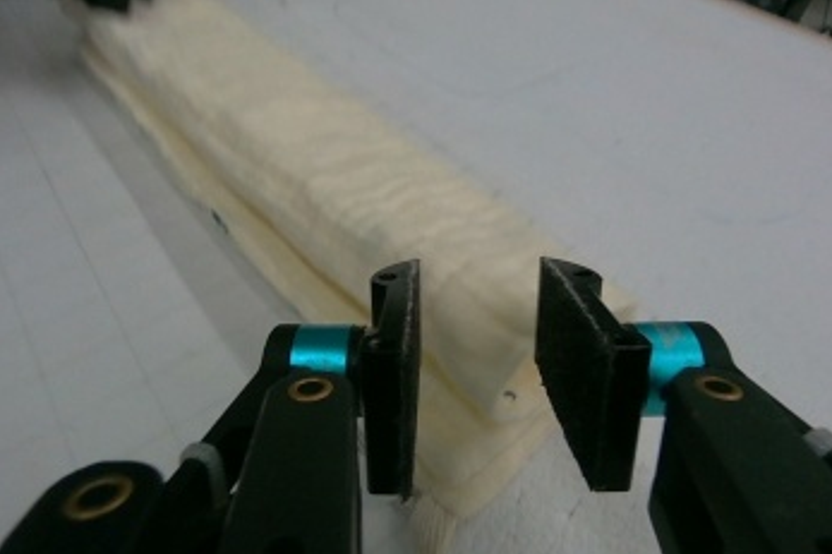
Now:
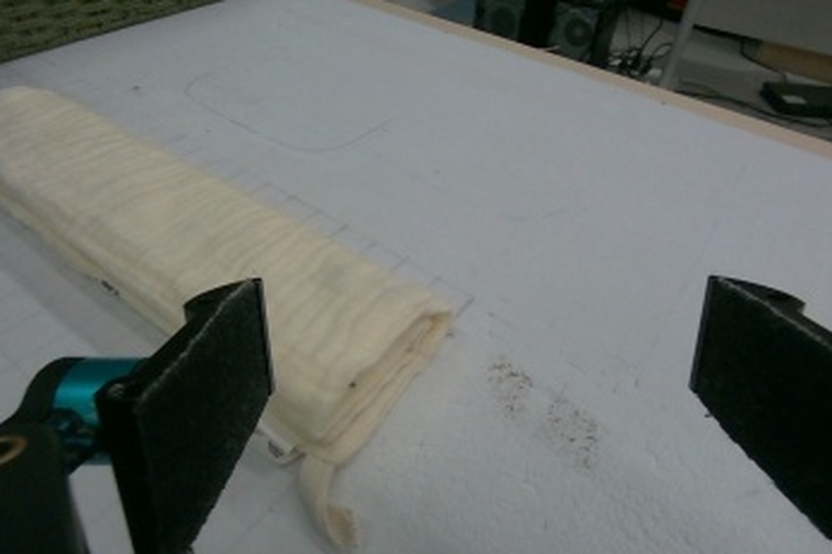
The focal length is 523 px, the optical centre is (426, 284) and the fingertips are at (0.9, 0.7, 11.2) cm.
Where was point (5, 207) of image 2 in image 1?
[130, 108]
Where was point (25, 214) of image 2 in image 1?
[148, 117]
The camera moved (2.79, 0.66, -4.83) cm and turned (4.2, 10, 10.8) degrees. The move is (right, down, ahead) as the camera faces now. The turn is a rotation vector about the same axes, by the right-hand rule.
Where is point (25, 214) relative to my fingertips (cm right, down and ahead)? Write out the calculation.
Match in image 1: (148, 117)
Lens distortion: small, but there's too little parallax to triangulate reliably
Depth ≈ 24.5 cm
Right of the camera ≈ -19.0 cm
Down from the camera ≈ -3.3 cm
Offset = (right, down, depth) - fingertips = (-19.0, -3.3, 24.5) - (0.9, 0.7, 11.2) = (-19.9, -4.0, 13.3) cm
Would the fingertips close on that exact spot? no
